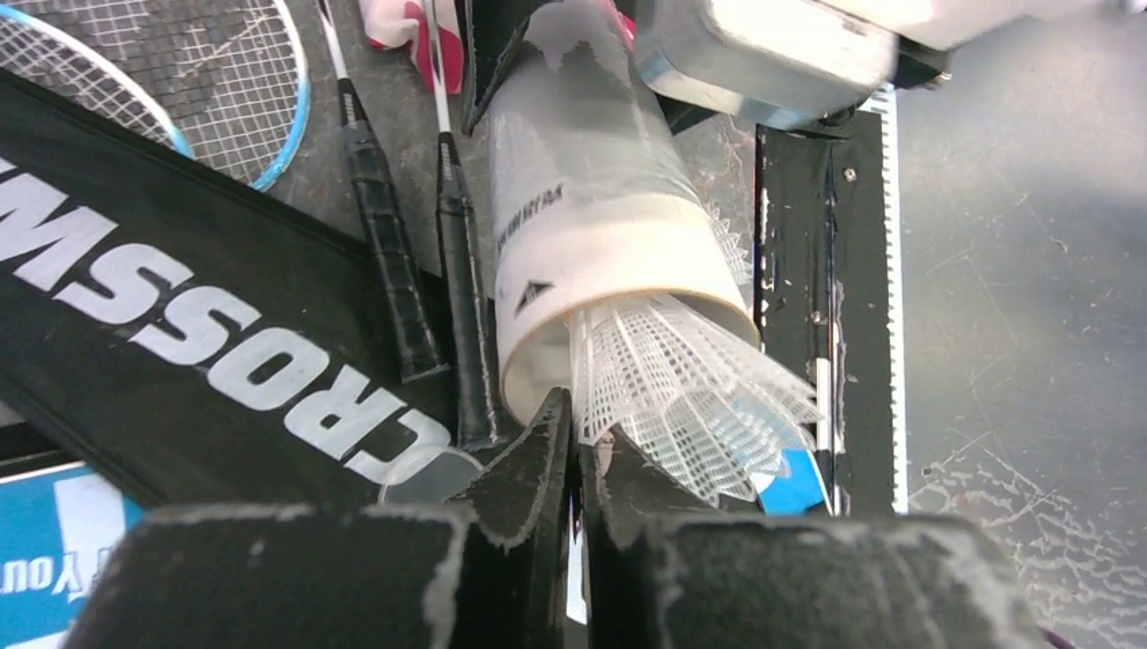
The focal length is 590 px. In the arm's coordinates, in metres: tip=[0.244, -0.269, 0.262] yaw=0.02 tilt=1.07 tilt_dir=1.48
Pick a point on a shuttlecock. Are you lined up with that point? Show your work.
Shuttlecock: at (675, 381)
Where the gripper would land if it went straight down: (510, 417)
Error right in the picture ≈ 0.017 m
Error up in the picture ≈ 0.002 m
Picture right, in the arm's axes = (cos(yaw), sin(yaw)) = (cos(0.02), sin(0.02)) = (1.000, 0.020)
Picture up, in the arm's axes = (-sin(yaw), cos(yaw)) = (-0.020, 1.000)
Move = error right × picture right + error up × picture up = 0.017 × (1.000, 0.020) + 0.002 × (-0.020, 1.000) = (0.017, 0.002) m
Target = tip + move = (0.244, -0.269) + (0.017, 0.002) = (0.261, -0.267) m
Distance to move = √(0.017² + 0.002²) = 0.017 m
Lined up (within 0.02 m)? 0.017 < 0.02, so yes
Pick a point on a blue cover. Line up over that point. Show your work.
Blue cover: at (65, 513)
Where the gripper would land if it went straight down: (510, 417)
Error right in the picture ≈ -0.233 m
Error up in the picture ≈ -0.048 m
Picture right, in the arm's axes = (cos(yaw), sin(yaw)) = (cos(0.02), sin(0.02)) = (1.000, 0.020)
Picture up, in the arm's axes = (-sin(yaw), cos(yaw)) = (-0.020, 1.000)
Move = error right × picture right + error up × picture up = -0.233 × (1.000, 0.020) + (-0.048) × (-0.020, 1.000) = (-0.232, -0.053) m
Target = tip + move = (0.244, -0.269) + (-0.232, -0.053) = (0.012, -0.322) m
Distance to move = √((-0.232)² + (-0.053)²) = 0.238 m
Lined up before moving (within 0.02 m)? 0.238 ≥ 0.02, so no
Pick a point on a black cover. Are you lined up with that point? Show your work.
Black cover: at (184, 446)
Where the gripper would land if it went straight down: (510, 417)
Error right in the picture ≈ -0.177 m
Error up in the picture ≈ -0.015 m
Picture right, in the arm's axes = (cos(yaw), sin(yaw)) = (cos(0.02), sin(0.02)) = (1.000, 0.020)
Picture up, in the arm's axes = (-sin(yaw), cos(yaw)) = (-0.020, 1.000)
Move = error right × picture right + error up × picture up = -0.177 × (1.000, 0.020) + (-0.015) × (-0.020, 1.000) = (-0.177, -0.019) m
Target = tip + move = (0.244, -0.269) + (-0.177, -0.019) = (0.067, -0.288) m
Distance to move = √((-0.177)² + (-0.019)²) = 0.178 m
Lined up (within 0.02 m)? 0.178 ≥ 0.02, so no
